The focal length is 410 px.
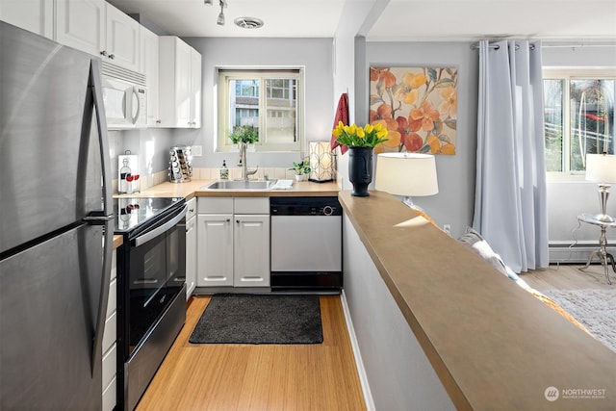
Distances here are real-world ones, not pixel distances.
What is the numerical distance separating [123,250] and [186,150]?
2.24 metres

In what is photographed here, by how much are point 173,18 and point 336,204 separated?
2.08m

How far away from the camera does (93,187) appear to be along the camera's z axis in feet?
4.83

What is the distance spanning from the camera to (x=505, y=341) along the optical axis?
688mm

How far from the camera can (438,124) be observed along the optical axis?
4082 mm

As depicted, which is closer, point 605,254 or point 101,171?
point 101,171

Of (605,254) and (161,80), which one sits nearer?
(161,80)

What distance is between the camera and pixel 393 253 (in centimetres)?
127

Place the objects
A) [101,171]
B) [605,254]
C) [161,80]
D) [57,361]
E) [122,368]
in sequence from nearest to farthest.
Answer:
1. [57,361]
2. [101,171]
3. [122,368]
4. [161,80]
5. [605,254]

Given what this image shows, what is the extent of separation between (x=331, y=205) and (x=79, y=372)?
2.27m

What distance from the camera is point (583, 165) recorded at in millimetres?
4500

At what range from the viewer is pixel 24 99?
1094mm

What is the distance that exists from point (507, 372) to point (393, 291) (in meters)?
0.43

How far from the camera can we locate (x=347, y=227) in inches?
118

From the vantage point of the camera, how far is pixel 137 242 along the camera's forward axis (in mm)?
1975

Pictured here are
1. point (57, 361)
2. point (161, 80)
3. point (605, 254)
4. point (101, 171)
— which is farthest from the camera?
point (605, 254)

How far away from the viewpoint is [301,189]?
137 inches

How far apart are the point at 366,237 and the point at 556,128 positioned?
13.1 feet

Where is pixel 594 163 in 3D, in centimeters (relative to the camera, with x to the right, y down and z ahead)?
(270, -40, 389)

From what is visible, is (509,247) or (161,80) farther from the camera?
(509,247)

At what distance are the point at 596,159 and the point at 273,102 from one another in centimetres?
317

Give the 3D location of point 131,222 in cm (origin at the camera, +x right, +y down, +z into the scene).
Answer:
(-88, 9, 206)

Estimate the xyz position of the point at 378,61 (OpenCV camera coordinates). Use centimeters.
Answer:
(70, -143, 407)
